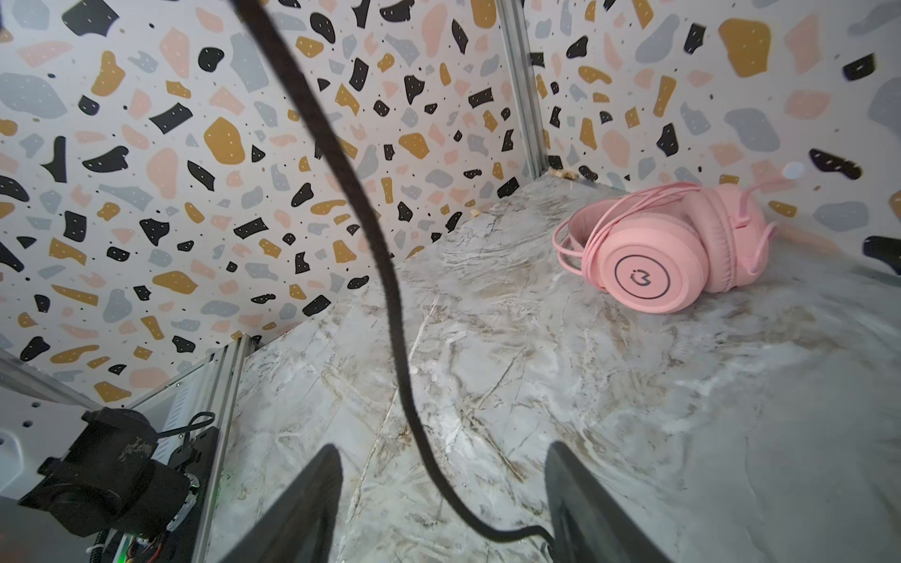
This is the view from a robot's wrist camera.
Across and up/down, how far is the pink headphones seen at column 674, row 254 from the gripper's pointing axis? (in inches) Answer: The in-plane displacement from the gripper axis to the pink headphones seen at column 674, row 254 amounts to 8.5 inches right and 1.0 inches down.
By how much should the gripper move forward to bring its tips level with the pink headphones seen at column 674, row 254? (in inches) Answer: To be level with the pink headphones seen at column 674, row 254, the gripper must still advance 8.1 inches.
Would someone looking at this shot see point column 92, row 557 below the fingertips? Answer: Yes.
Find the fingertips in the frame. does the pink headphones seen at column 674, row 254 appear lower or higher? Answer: In the frame, the pink headphones seen at column 674, row 254 appears higher than the fingertips.
